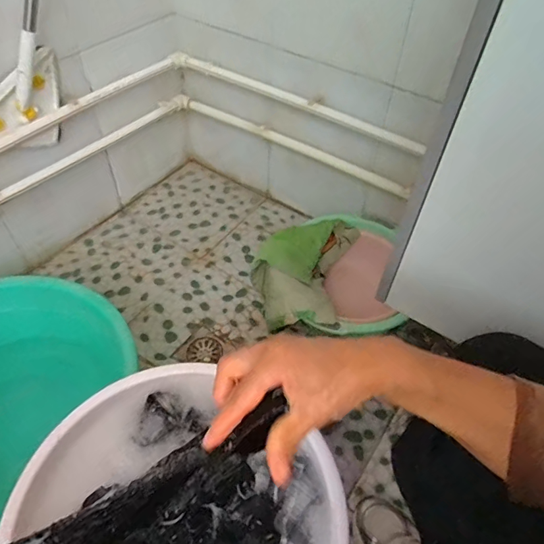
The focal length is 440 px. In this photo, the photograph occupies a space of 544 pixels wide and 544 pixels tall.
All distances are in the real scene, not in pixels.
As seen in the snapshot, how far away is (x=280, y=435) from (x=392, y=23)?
816 millimetres

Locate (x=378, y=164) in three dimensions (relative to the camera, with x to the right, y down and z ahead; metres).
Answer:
(0.238, -0.239, 0.993)

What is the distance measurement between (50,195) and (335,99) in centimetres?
72.1

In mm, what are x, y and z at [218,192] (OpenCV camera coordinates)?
(-160, -239, 1339)

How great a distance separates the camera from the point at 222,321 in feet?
3.41

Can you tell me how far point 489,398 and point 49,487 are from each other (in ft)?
1.46

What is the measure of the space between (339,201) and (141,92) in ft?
1.90

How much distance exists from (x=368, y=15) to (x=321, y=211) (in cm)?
49.3

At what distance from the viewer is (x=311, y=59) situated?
1019mm

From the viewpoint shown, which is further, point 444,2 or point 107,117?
point 107,117

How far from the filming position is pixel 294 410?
339mm

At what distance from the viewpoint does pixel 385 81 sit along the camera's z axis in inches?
35.54

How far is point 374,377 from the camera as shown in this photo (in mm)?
342

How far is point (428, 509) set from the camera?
1.985ft

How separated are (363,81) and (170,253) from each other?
0.63 meters

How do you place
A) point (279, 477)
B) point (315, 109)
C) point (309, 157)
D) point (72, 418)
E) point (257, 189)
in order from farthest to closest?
point (257, 189) → point (309, 157) → point (315, 109) → point (72, 418) → point (279, 477)

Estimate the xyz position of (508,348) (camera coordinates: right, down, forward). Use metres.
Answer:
(0.251, 0.081, 0.470)

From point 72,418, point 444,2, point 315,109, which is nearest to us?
point 72,418

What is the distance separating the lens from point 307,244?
1.00 meters

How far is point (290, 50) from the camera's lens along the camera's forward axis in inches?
41.19

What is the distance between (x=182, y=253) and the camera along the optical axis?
1171mm

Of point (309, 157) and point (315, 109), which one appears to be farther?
point (309, 157)

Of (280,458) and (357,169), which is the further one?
(357,169)
